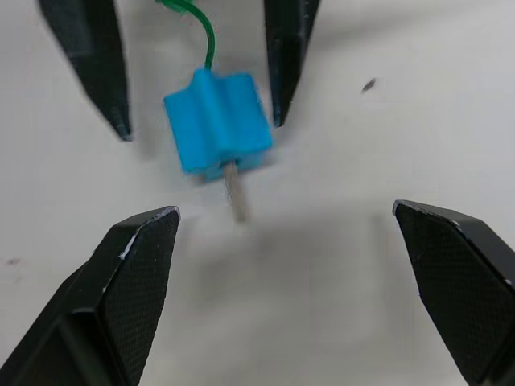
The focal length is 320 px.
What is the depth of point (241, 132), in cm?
10.8
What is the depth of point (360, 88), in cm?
13.2
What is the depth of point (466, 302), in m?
0.067
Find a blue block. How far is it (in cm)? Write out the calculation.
Pixel: (219, 124)
Edges: (203, 68), (229, 161)
Apparent size = sqrt((229 - 203)^2 + (161 - 68)^2) = 97 px
True size ≈ 3.2 cm
Depth = focal length * true size / apparent size = 320 * 3.2 / 97 = 10.6 cm
